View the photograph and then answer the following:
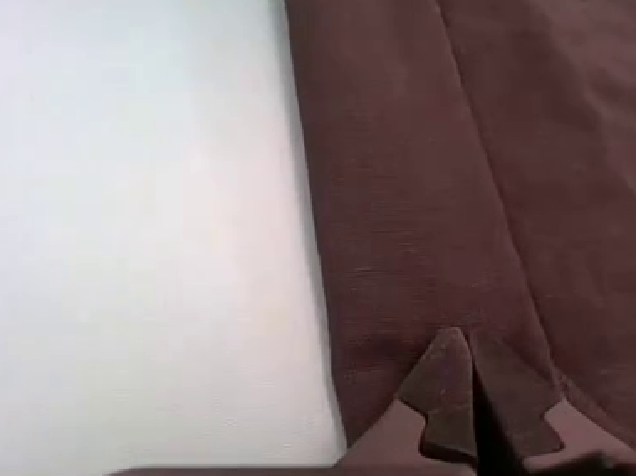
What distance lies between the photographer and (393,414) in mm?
68

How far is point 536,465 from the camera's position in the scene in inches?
2.12

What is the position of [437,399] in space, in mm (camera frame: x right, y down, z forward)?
(16, 22, 71)

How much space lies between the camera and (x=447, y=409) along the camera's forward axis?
68mm

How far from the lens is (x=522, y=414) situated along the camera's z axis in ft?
0.213

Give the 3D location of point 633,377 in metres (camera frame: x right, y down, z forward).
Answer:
(0.076, 0.034, 0.119)

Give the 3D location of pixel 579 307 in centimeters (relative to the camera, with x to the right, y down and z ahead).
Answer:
(6.5, 1.7, 12.6)

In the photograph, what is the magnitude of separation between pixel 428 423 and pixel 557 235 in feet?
0.289

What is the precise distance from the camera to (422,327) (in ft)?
0.380

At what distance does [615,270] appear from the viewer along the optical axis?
130 mm

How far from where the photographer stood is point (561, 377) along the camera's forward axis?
0.389 ft

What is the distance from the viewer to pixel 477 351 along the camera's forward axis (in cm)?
8.9

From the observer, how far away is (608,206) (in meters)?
0.138
